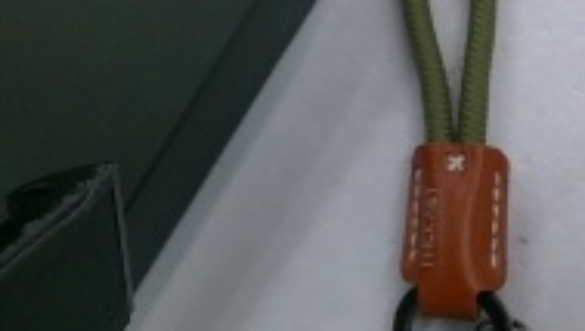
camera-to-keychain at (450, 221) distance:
14.8 centimetres.
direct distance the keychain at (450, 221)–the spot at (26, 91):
12.2 centimetres.
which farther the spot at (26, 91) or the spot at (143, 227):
The spot at (26, 91).
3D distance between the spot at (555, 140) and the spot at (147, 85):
10.7 centimetres.
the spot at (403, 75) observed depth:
17.0 centimetres.
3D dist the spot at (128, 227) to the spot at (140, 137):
3.7 centimetres.
